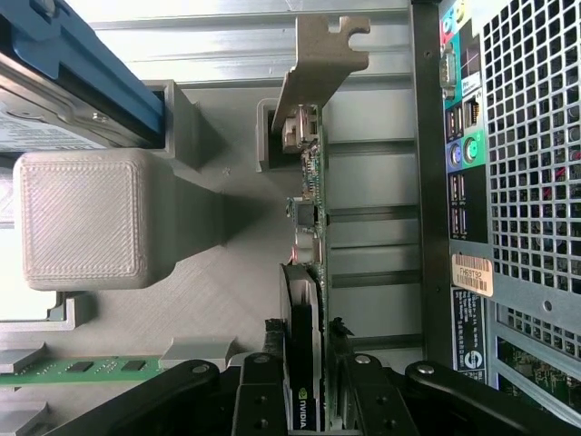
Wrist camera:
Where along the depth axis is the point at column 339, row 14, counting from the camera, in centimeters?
Roughly 21.4 cm.
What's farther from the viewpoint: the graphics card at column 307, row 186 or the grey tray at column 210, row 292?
The grey tray is farther.
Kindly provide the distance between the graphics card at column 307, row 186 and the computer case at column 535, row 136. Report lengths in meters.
Around 0.088 m, point to point.
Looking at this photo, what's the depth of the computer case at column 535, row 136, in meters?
That's 0.130 m.
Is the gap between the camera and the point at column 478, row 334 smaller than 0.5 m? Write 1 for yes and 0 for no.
1
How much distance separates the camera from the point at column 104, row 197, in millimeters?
Looks like 69 mm.
